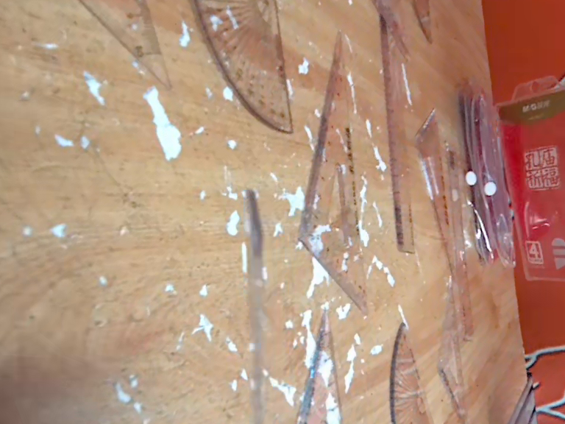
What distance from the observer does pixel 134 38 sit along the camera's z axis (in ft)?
0.470

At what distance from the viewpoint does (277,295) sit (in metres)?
0.187

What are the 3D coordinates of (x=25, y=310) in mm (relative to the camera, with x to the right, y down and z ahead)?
(-55, 20, 102)

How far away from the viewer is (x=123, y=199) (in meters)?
0.130

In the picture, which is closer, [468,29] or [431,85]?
[431,85]

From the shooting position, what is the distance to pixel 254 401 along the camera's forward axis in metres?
0.165

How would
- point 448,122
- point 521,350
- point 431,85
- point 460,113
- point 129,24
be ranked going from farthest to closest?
point 521,350, point 460,113, point 448,122, point 431,85, point 129,24

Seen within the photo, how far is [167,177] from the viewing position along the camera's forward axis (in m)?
0.146

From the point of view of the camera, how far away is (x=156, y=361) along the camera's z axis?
0.429 feet

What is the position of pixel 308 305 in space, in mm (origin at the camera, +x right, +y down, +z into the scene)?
(10, 37, 206)

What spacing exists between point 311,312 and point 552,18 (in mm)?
697

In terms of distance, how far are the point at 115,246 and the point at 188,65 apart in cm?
6.5

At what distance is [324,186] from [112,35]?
12.0 cm

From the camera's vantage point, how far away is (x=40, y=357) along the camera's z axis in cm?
10.3

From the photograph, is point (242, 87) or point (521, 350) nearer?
point (242, 87)

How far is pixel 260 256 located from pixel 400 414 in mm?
148

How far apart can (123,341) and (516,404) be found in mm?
568

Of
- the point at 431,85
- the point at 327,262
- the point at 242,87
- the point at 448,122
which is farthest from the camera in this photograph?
the point at 448,122

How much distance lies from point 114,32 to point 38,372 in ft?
0.282

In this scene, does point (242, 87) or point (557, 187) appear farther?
point (557, 187)

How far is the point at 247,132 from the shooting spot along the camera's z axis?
18.6cm

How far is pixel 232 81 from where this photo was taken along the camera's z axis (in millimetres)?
182

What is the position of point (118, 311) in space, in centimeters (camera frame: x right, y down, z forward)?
(-4.2, 2.4, 12.2)
